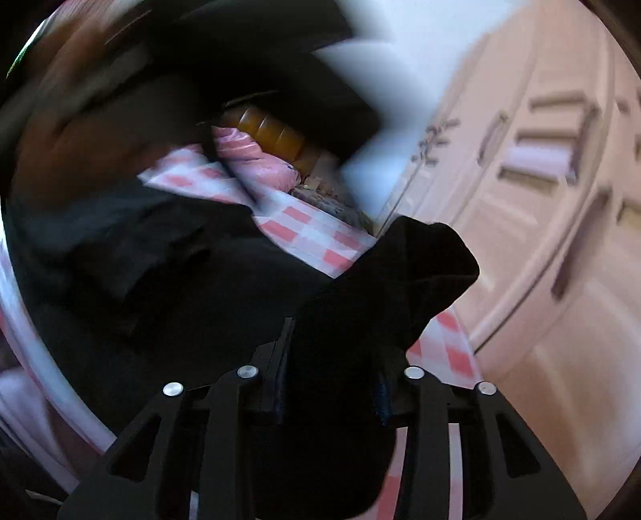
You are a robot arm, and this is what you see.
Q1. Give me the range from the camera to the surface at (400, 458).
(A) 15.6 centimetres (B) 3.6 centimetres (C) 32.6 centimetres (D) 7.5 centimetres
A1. A

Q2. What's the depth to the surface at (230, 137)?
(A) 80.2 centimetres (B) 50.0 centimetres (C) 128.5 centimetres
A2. C

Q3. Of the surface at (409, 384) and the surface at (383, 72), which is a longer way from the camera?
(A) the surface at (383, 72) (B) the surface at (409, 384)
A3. A

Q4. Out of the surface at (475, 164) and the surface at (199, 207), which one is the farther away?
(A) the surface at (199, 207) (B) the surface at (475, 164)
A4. B

